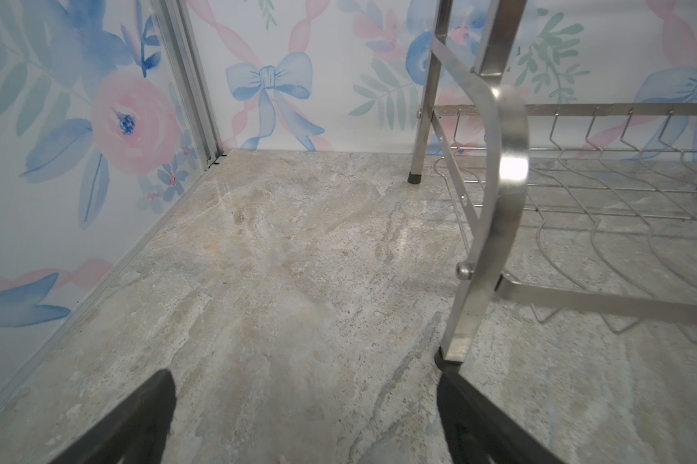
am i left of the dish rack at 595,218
Yes
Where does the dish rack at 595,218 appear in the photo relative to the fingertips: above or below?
The dish rack at 595,218 appears above the fingertips in the photo.
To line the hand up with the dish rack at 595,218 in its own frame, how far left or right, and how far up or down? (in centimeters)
You'd move 30.1 centimeters right and 3.2 centimeters down.
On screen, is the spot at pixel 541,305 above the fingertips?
Yes.
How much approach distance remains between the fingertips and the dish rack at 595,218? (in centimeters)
19.3 centimeters from the fingertips.
